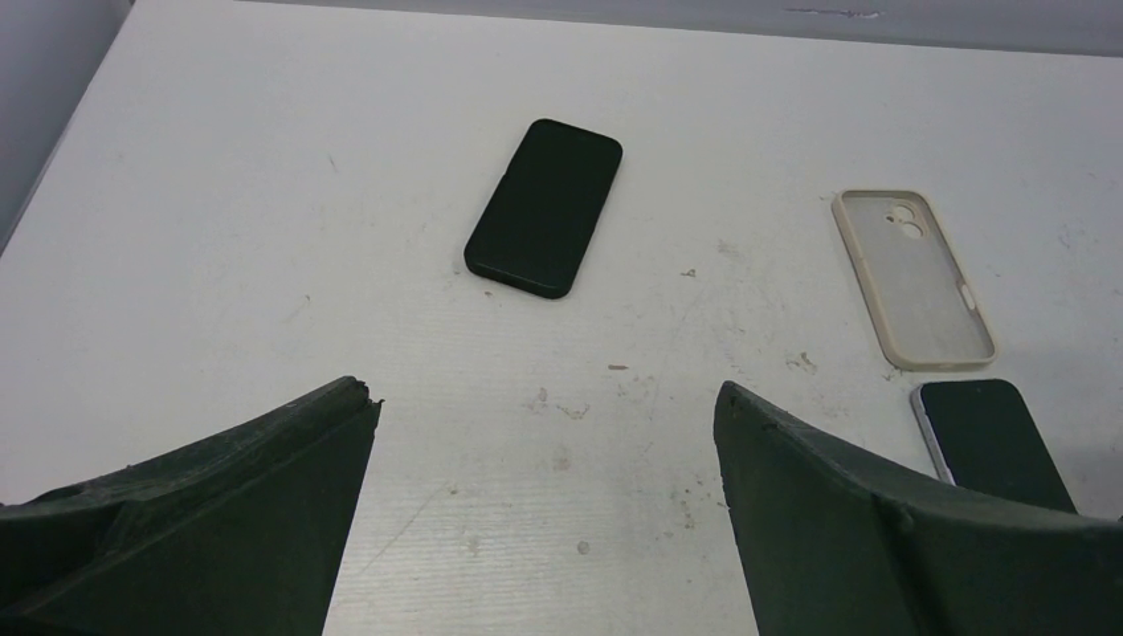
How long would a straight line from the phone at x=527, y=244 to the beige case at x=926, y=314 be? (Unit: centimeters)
about 28.3 cm
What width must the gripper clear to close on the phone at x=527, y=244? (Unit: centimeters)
about 7.5 cm
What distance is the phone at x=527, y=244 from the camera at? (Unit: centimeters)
about 38.9 cm
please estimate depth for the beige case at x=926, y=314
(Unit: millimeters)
about 399 mm
